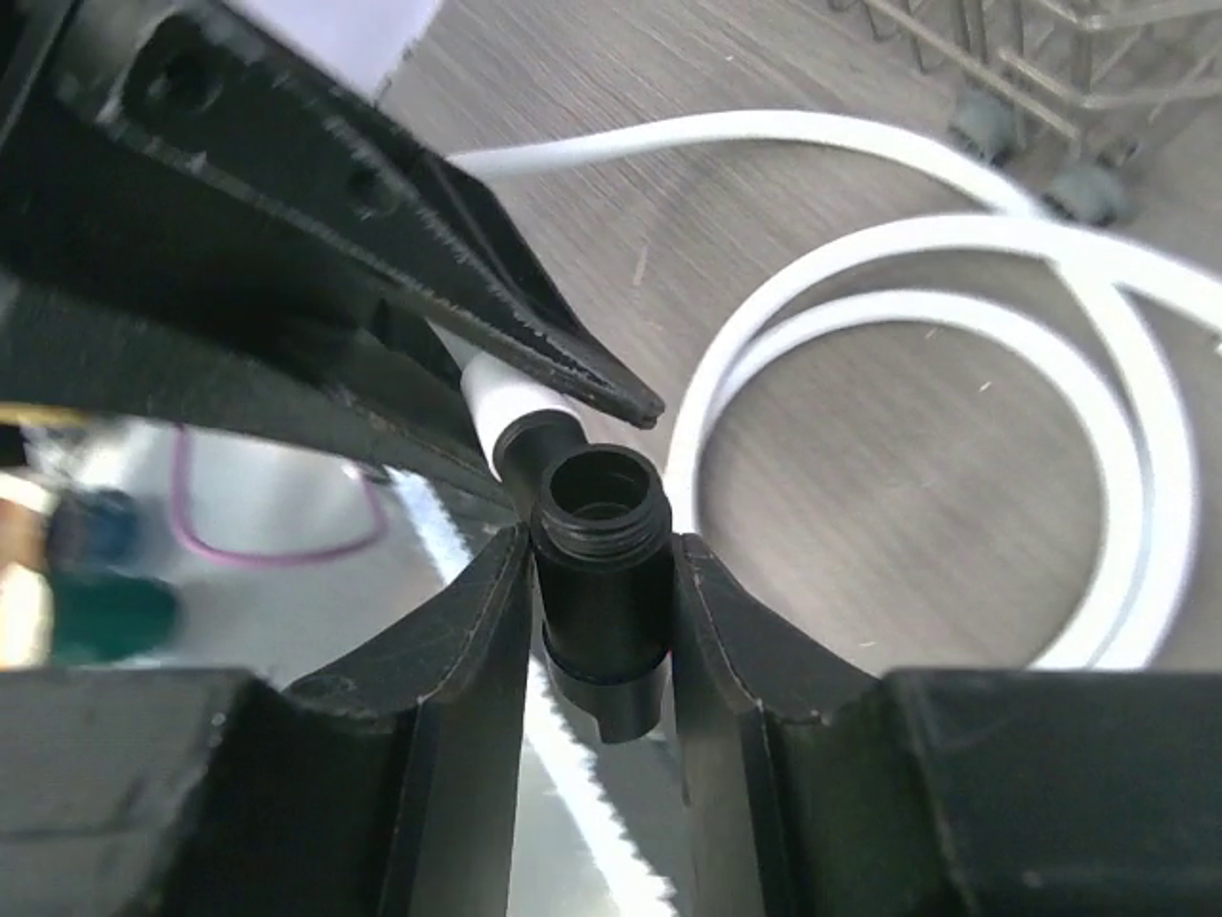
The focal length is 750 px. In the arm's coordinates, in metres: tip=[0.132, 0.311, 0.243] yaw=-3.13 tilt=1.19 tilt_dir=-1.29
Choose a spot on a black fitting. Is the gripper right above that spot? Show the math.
Black fitting: pixel (600, 524)
Spot straight below the gripper: (891, 594)
Gap right in the picture ≈ 0.022 m (measured in the arm's xy plane; from this camera angle, the point appears left of the landing spot)
Gap up in the picture ≈ 0.000 m
Picture right, in the arm's axes = (cos(yaw), sin(yaw)) = (cos(-3.13), sin(-3.13)) = (-1.000, -0.012)
Picture up, in the arm's axes = (-sin(yaw), cos(yaw)) = (0.012, -1.000)
Move = gap right · picture right + gap up · picture up = 0.022 · (-1.000, -0.012) + 0.000 · (0.012, -1.000) = (-0.022, 0.000) m
Goal = tip + move = (0.132, 0.311) + (-0.022, 0.000) = (0.110, 0.311) m
Length of the move = √((-0.022)² + 0.000²) = 0.022 m
Lined up (within 0.02 m)? 0.022 ≥ 0.02, so no
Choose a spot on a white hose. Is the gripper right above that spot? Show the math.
White hose: pixel (1117, 629)
Spot straight below the gripper: (891, 594)
Gap right in the picture ≈ 0.083 m
Gap up in the picture ≈ -0.015 m
Picture right, in the arm's axes = (cos(yaw), sin(yaw)) = (cos(-3.13), sin(-3.13)) = (-1.000, -0.012)
Picture up, in the arm's axes = (-sin(yaw), cos(yaw)) = (0.012, -1.000)
Move = gap right · picture right + gap up · picture up = 0.083 · (-1.000, -0.012) + (-0.015) · (0.012, -1.000) = (-0.083, 0.014) m
Goal = tip + move = (0.132, 0.311) + (-0.083, 0.014) = (0.049, 0.325) m
Length of the move = √((-0.083)² + 0.014²) = 0.084 m
Lined up (within 0.02 m)? 0.084 ≥ 0.02, so no
